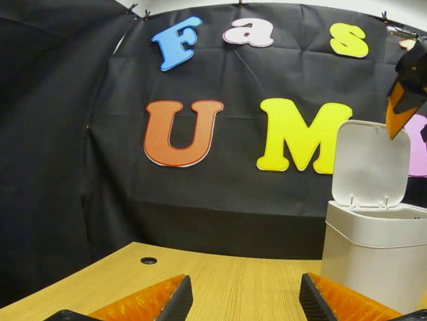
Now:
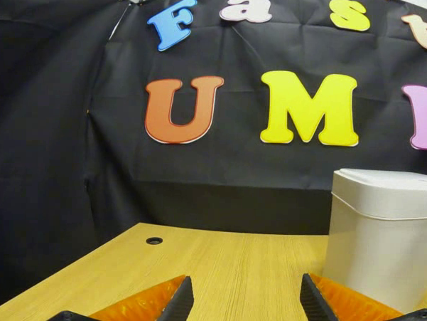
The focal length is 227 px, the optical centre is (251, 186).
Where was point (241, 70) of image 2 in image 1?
[240, 95]
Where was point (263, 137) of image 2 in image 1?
[260, 165]
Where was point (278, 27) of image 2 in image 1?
[279, 52]
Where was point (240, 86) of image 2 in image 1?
[239, 112]
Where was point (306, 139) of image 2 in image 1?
[301, 167]
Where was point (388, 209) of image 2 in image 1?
[379, 238]
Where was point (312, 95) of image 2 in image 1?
[308, 123]
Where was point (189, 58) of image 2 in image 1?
[190, 80]
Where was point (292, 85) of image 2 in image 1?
[289, 113]
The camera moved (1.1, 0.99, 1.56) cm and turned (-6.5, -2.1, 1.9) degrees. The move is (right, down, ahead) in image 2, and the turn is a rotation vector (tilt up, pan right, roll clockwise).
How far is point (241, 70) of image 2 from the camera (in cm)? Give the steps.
Same point in image 1: (240, 95)
Lens distortion: too large to triangulate
Depth: about 68.7 cm
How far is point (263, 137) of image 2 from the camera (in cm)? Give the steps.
Same point in image 1: (260, 165)
Lens distortion: too large to triangulate
Depth: about 70.2 cm
